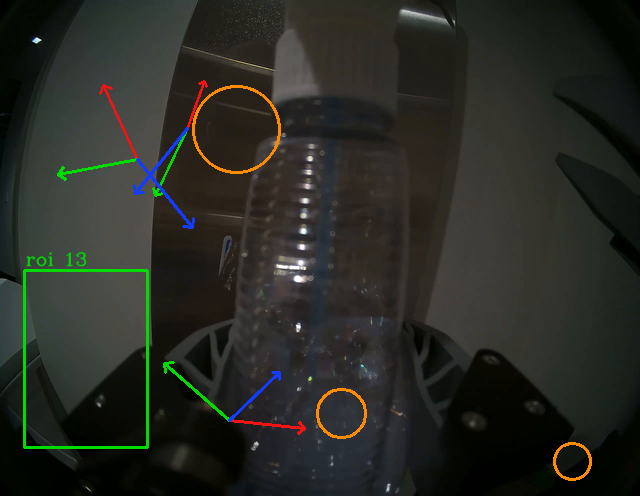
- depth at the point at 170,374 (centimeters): 6.3
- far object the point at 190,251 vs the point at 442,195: point at 442,195
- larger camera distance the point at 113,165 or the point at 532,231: point at 532,231
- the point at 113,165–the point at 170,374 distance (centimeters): 27.5
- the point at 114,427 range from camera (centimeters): 4.2
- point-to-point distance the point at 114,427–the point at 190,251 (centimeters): 22.6
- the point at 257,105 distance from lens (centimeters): 22.9
